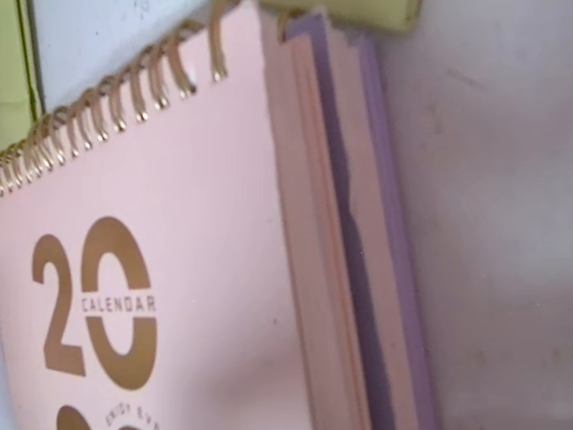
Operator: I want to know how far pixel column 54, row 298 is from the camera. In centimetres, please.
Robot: 15
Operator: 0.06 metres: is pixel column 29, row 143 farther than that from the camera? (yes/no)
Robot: Yes
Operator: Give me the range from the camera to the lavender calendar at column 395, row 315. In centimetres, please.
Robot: 10
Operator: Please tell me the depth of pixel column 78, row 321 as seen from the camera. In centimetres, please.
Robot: 14
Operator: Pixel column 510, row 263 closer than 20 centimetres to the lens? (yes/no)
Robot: Yes
